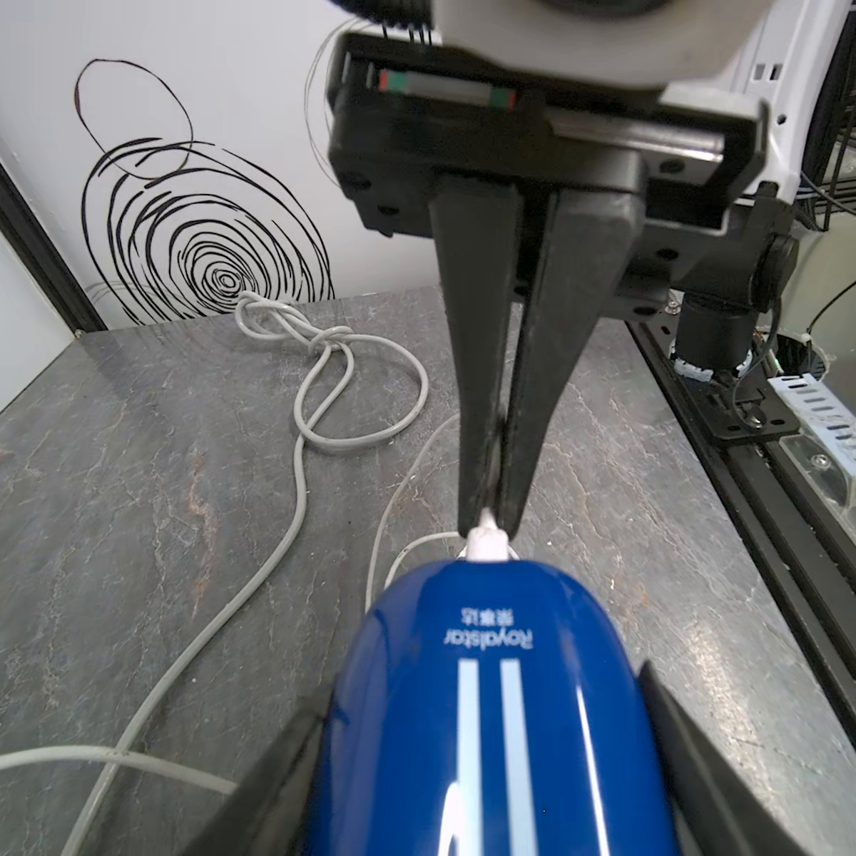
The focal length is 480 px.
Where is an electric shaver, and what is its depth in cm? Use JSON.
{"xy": [496, 740], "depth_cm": 6.7}
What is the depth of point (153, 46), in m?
0.528
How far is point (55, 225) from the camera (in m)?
0.628
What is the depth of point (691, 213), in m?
0.127
